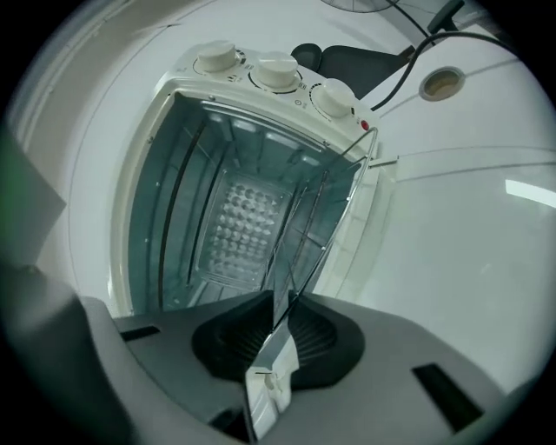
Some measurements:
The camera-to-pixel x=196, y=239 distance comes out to 0.28 m.
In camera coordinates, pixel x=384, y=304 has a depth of 0.08 m.
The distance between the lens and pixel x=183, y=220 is 0.24 m.
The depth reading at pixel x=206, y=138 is 0.16 m.
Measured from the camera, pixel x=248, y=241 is 0.36 m away.
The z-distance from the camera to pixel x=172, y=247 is 0.22 m.
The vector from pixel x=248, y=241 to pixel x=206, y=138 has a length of 0.27 m.
